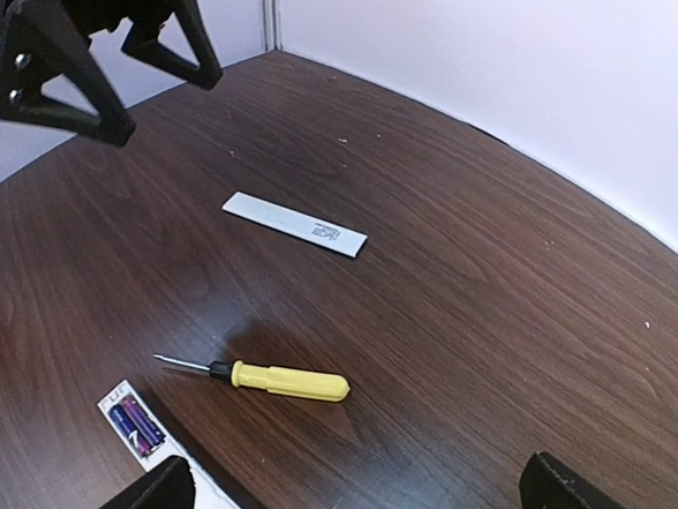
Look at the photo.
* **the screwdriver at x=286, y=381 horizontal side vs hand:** Left.
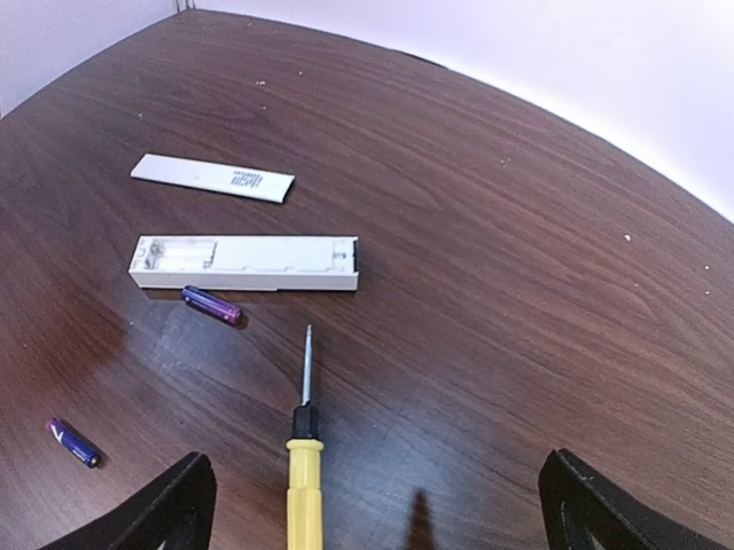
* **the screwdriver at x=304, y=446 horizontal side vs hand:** Left.
